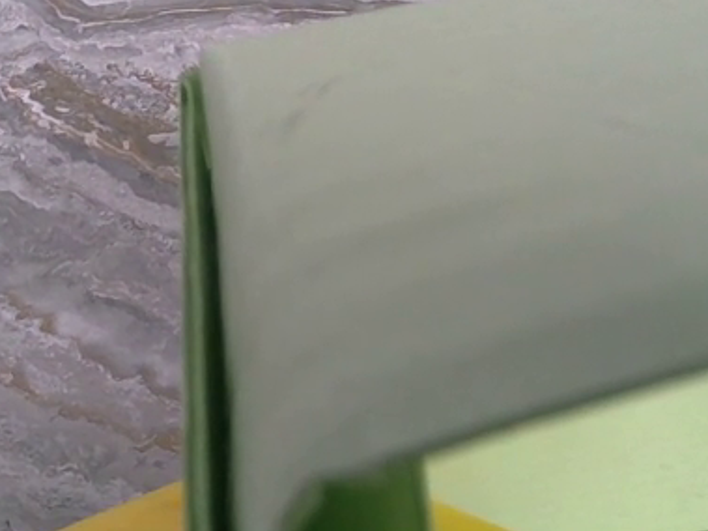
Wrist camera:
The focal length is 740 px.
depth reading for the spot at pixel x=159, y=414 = 7.8 inches
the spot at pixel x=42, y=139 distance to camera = 9.6 inches
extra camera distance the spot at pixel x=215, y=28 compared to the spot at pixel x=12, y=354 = 4.3 inches
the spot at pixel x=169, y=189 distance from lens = 9.7 inches
